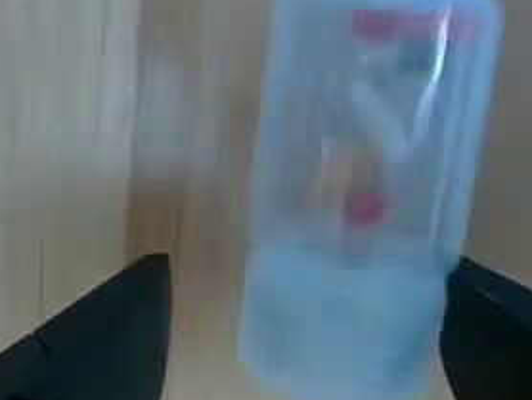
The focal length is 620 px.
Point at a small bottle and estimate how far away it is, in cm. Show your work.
Location: (385, 29)
Endpoints: (253, 168), (468, 200)
Apparent size = √((468 − 253)² + (200 − 168)²) = 217 px
True size ≈ 3.9 cm
Distance from the camera = focal length × true size ÷ apparent size = 620 × 3.9 ÷ 217 = 11.1 cm
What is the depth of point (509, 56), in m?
0.114
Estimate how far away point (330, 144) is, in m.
0.109
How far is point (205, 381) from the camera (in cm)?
12.0
